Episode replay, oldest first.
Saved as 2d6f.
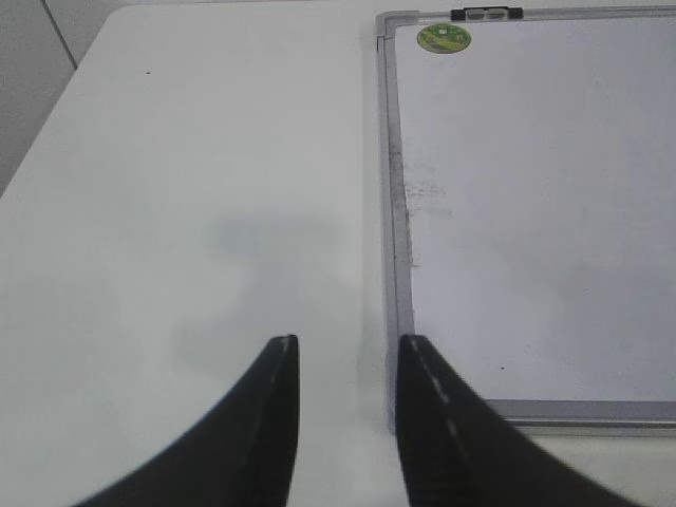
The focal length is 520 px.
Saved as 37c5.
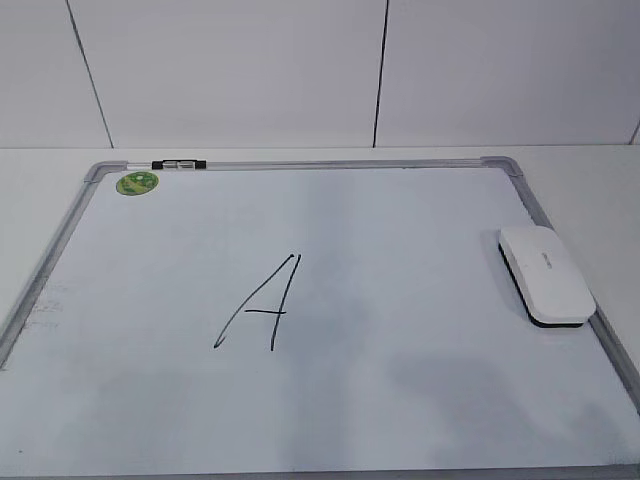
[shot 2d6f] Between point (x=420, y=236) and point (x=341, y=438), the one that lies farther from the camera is point (x=420, y=236).
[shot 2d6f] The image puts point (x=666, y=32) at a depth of 0.530m.
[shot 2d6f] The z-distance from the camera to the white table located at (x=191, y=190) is 0.437m.
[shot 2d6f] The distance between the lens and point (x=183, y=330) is 0.352m.
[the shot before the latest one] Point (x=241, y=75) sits 0.540m from the camera.
